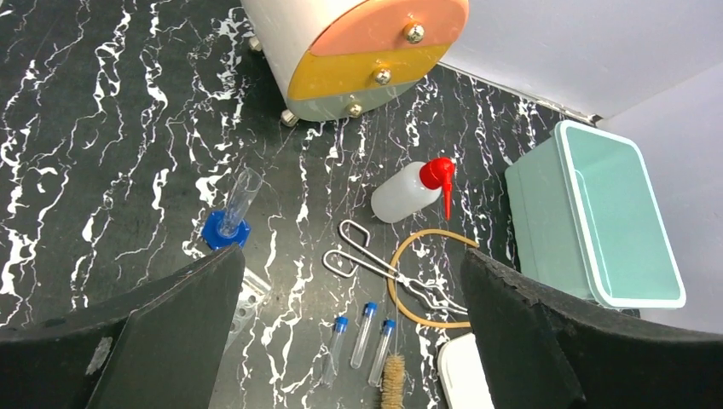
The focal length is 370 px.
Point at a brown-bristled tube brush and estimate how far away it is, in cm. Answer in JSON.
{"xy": [392, 381], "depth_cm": 46.0}
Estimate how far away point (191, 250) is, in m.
0.43
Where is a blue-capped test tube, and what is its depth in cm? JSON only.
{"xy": [357, 355], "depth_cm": 46.6}
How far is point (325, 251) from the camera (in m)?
0.50
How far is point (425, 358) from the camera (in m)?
0.51
